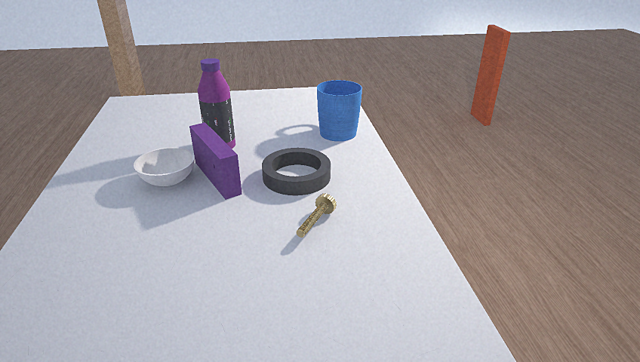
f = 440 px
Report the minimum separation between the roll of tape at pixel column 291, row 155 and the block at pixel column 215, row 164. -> Roughly 1.6 inches.
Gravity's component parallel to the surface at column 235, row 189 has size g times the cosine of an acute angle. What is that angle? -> Roughly 0°.
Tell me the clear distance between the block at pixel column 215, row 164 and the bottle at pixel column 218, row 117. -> Roughly 1.0 inches.
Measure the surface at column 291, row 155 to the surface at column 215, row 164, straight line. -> Roughly 5.3 inches.
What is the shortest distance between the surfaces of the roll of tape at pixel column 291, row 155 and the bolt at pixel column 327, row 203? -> Roughly 1.5 inches.
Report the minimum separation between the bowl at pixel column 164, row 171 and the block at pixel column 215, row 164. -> Roughly 0.4 inches.
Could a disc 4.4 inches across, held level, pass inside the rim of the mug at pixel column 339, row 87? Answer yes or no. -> No.
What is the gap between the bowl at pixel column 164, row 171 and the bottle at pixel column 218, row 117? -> Roughly 2.4 inches.
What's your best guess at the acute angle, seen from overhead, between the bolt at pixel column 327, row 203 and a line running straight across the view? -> Roughly 63°.
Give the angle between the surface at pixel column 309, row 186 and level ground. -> Roughly 90°.
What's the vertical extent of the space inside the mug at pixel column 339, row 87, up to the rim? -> Roughly 3.2 inches.
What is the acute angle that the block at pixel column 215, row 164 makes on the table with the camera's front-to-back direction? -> Roughly 33°.
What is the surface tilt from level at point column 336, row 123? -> Roughly 85°.
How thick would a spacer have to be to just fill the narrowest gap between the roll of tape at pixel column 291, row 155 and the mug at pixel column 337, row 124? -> Roughly 3.3 inches.
